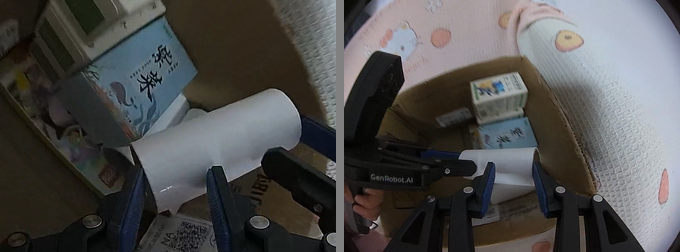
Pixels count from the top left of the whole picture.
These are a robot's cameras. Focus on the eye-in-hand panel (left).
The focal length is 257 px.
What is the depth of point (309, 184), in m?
0.116
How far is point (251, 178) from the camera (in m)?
0.209
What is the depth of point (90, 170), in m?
0.225
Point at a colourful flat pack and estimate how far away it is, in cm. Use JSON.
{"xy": [48, 118], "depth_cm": 20.7}
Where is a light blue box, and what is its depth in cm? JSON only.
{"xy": [140, 80], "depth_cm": 17.9}
